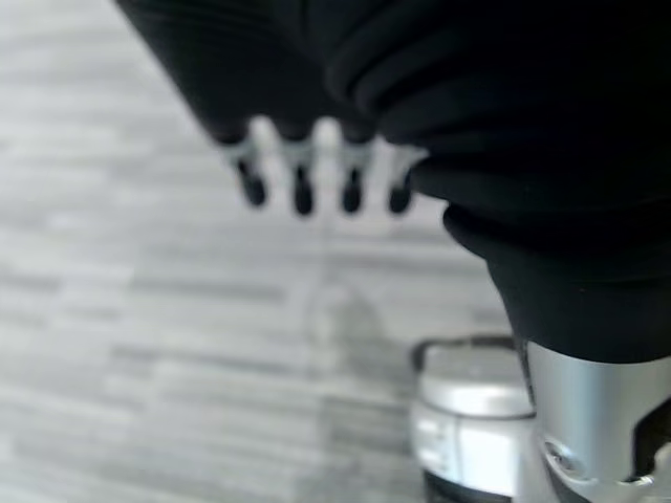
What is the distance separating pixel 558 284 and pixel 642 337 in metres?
0.03

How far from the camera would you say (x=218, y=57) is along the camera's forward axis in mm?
85

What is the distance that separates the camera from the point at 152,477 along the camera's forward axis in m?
0.55

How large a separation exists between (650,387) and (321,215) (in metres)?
0.54

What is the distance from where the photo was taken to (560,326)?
0.09 meters

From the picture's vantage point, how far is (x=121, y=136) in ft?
2.35

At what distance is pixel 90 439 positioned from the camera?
0.58m

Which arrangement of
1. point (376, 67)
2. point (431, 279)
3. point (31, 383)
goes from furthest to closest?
point (31, 383), point (431, 279), point (376, 67)

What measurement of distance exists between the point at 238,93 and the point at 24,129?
3.393 feet

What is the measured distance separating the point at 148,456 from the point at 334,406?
33.2 centimetres

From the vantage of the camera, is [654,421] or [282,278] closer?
[654,421]

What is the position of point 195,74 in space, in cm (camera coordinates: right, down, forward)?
(-4.0, -5.3, 9.0)

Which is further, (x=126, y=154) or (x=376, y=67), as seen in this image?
(x=126, y=154)

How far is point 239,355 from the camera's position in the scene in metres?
0.57

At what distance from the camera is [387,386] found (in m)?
0.52

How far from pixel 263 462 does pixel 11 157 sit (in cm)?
89.8

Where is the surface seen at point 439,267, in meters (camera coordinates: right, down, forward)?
(0.162, -0.005, 0.546)

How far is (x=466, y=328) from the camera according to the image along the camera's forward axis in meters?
0.52

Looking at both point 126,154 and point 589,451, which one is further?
point 126,154

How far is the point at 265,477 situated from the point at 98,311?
43.9cm

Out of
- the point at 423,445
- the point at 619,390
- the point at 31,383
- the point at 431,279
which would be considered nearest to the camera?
the point at 619,390

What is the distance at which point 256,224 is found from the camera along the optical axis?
2.021 feet

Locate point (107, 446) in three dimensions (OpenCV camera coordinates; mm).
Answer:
(-408, 307, 572)
